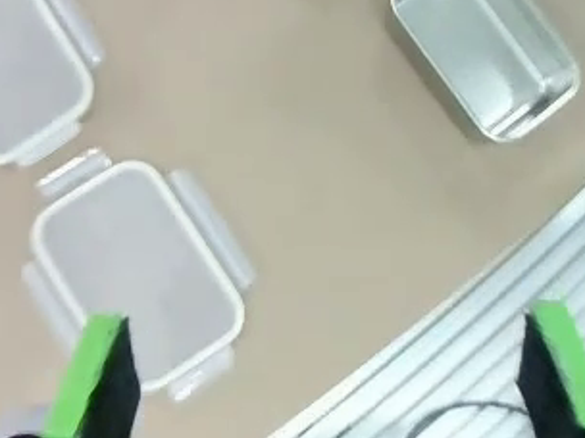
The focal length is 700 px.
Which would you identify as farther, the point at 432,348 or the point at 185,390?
the point at 432,348

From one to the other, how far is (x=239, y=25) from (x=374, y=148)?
17.2 cm

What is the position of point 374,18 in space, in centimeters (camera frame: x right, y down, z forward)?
(7.9, -19.5, 65.8)

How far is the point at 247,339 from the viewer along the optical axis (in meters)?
0.620

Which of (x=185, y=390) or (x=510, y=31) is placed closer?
(x=185, y=390)

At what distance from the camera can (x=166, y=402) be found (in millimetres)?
606

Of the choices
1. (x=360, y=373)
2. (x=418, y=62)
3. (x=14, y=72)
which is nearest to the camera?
(x=14, y=72)

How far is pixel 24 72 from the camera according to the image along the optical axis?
1.976ft

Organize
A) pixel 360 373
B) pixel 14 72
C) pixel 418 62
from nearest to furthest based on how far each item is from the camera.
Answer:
pixel 14 72, pixel 418 62, pixel 360 373

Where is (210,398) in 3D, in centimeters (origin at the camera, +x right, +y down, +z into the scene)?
(-7.4, 16.2, 61.1)

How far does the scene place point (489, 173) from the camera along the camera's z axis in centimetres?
66.3

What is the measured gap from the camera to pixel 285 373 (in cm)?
62.2

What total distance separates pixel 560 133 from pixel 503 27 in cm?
12.5

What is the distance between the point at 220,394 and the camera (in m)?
0.613

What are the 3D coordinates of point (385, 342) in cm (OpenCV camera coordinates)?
(8.5, 11.6, 63.6)

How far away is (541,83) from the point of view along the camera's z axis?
2.160 feet

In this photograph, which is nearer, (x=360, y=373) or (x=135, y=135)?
(x=135, y=135)

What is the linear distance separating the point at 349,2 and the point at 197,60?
0.160 meters

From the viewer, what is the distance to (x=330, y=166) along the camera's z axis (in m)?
0.641

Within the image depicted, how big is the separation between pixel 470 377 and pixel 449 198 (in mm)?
252

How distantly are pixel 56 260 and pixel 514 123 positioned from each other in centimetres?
45.0

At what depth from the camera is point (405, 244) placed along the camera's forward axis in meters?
0.645

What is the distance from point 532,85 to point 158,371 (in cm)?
45.2
